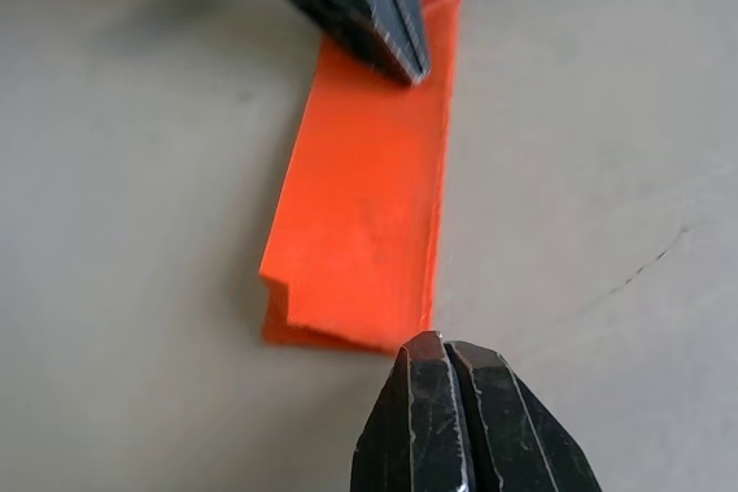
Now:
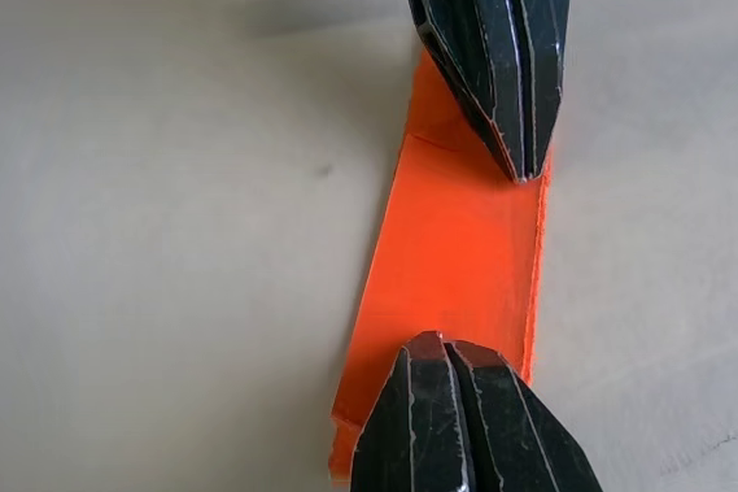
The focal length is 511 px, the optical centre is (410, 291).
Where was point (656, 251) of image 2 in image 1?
[547, 156]
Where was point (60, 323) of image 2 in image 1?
[25, 252]
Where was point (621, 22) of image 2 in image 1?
out of view
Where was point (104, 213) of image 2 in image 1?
[57, 159]
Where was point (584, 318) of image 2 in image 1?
[484, 215]
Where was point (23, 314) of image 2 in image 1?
out of view
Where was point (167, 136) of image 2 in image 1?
[110, 91]
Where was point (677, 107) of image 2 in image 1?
[565, 35]
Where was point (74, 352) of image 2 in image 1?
[40, 274]
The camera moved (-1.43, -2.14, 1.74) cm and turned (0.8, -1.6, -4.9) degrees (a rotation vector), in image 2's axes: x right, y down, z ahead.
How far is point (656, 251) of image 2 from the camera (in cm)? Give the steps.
Match in image 1: (547, 156)
Lens distortion: small
With the camera's turn undone = (547, 156) rotated by (-0.8, 1.6, 4.9) degrees = (573, 175)
Parallax in x = 573 − 656 = -83 px
Pixels from centre = 573 − 410 = 163 px
Depth = (focal length × move right − pixels from centre × move ahead) ÷ parallax = (511 × (-1.43) − 163 × 1.74) ÷ (-83) = (-730.73 − 283.62) ÷ (-83) = -1014.35 ÷ (-83) = 12.2 cm
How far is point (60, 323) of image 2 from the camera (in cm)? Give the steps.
Match in image 1: (25, 252)
Lens distortion: small
With the camera's turn undone = (25, 252) rotated by (-0.8, 1.6, 4.9) degrees = (52, 228)
Parallax in y = 228 − 323 = -95 px
Pixels from centre = 228 − 291 = -63 px
Depth = (focal length × move down − pixels from centre × move ahead) ÷ parallax = (511 × (-2.14) − (-63) × 1.74) ÷ (-95) = (-1093.54 − (-109.62)) ÷ (-95) = -983.92 ÷ (-95) = 10.4 cm
